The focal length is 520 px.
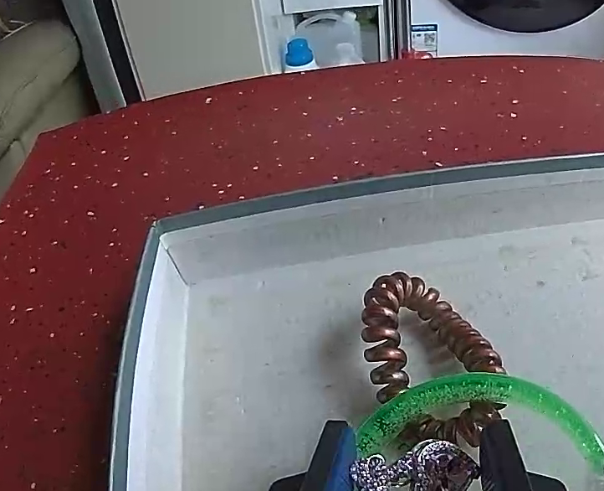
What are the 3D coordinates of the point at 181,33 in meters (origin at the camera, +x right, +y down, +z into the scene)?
(-0.233, -0.383, 0.874)

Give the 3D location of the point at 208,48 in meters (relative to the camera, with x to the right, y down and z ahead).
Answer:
(-0.183, -0.359, 0.894)

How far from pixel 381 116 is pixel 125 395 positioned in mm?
205

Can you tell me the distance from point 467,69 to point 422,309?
0.207 metres

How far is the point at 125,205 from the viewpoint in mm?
266

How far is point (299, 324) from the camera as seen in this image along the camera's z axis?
7.22 inches

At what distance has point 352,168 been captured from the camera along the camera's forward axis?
247 millimetres

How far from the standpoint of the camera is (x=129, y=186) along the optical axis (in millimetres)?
278

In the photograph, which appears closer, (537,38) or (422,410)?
(422,410)

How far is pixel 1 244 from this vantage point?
0.886 feet

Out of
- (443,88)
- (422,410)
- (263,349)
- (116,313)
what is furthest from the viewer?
(443,88)

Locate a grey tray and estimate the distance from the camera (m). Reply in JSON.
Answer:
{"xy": [145, 317], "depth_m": 0.164}

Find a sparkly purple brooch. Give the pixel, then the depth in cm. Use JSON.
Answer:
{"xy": [417, 481], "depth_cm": 10.9}

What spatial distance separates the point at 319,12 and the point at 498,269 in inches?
44.07

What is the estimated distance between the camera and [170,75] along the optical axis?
3.077 feet

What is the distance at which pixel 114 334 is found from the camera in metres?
0.205

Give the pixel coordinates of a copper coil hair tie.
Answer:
(405, 317)

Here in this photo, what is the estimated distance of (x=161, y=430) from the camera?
15.2 centimetres

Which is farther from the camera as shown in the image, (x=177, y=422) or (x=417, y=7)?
(x=417, y=7)

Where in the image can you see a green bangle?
(547, 410)

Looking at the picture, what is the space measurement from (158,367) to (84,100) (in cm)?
100.0
